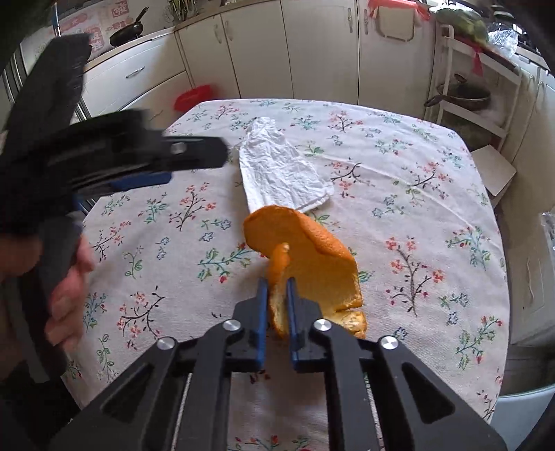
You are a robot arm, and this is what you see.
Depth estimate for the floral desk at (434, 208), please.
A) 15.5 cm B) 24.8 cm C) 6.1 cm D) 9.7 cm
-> A
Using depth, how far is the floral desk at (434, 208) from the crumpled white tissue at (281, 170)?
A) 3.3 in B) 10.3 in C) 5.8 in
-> C
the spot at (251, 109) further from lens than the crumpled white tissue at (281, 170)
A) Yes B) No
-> A
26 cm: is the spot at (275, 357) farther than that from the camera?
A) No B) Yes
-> A
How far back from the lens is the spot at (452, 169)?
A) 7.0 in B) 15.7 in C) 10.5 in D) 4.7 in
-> A
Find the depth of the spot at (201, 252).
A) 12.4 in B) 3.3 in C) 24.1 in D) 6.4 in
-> D
